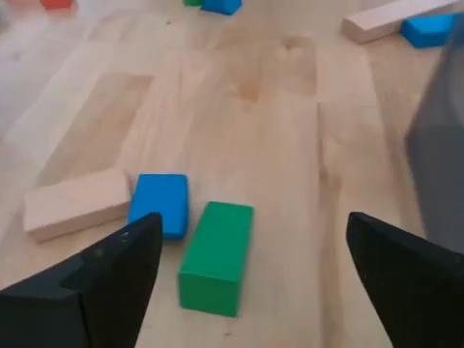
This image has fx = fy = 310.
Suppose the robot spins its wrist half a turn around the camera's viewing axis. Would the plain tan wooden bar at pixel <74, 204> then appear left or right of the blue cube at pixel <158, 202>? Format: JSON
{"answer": "right"}
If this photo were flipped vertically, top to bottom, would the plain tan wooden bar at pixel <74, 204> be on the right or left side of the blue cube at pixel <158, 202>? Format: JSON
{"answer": "left"}
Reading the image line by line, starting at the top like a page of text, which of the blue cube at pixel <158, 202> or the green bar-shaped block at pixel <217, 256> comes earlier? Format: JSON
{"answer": "the blue cube"}
